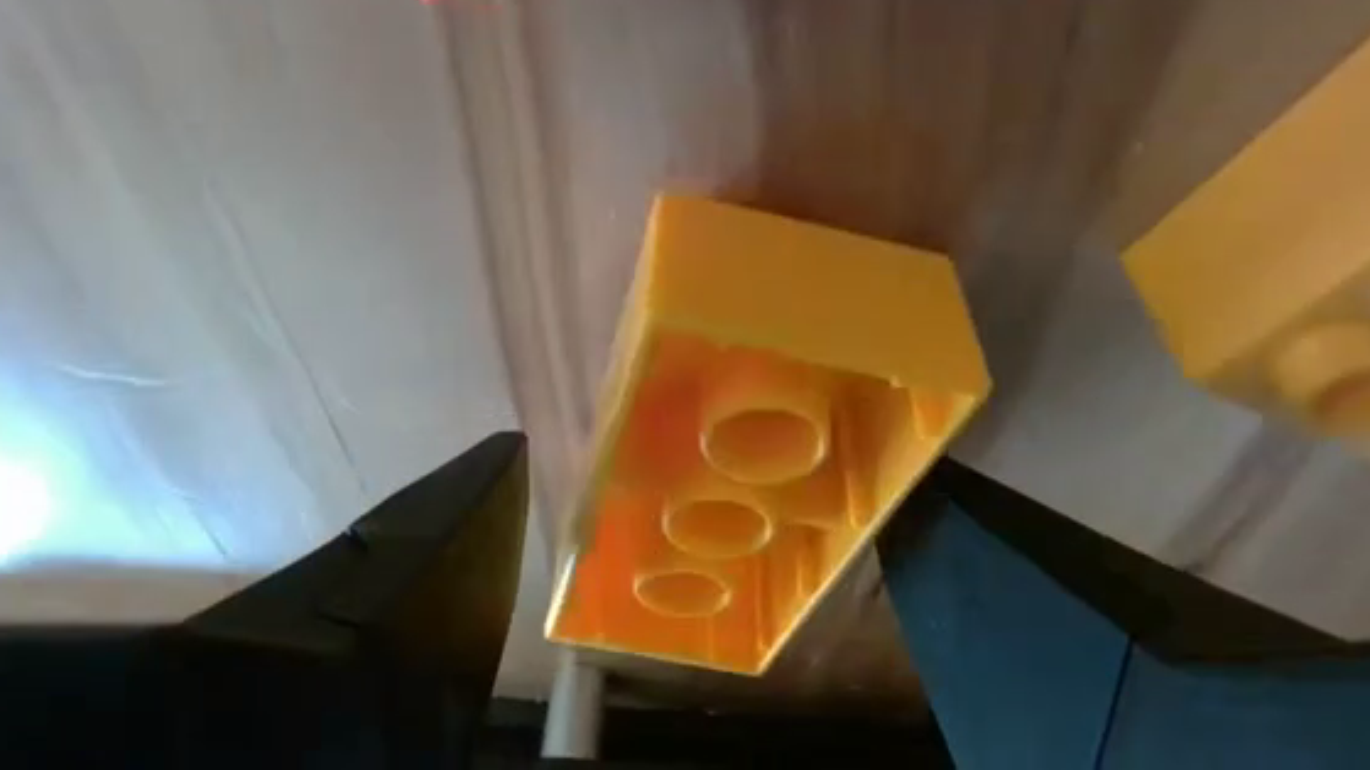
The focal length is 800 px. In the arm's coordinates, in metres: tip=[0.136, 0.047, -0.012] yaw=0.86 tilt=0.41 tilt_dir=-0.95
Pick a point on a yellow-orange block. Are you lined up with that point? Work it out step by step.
Yellow-orange block: pixel (770, 464)
Going straight down, the gripper lands at: (713, 475)
Error right in the picture ≈ 0.005 m
Error up in the picture ≈ 0.025 m
Picture right, in the arm's axes = (cos(yaw), sin(yaw)) = (cos(0.86), sin(0.86)) = (0.652, 0.758)
Picture up, in the arm's axes = (-sin(yaw), cos(yaw)) = (-0.758, 0.652)
Move = error right · picture right + error up · picture up = 0.005 · (0.652, 0.758) + 0.025 · (-0.758, 0.652) = (-0.016, 0.020) m
Target = tip + move = (0.136, 0.047) + (-0.016, 0.020) = (0.120, 0.067) m
Distance to move = √((-0.016)² + 0.020²) = 0.026 m
Lined up (within 0.02 m)? 0.026 ≥ 0.02, so no
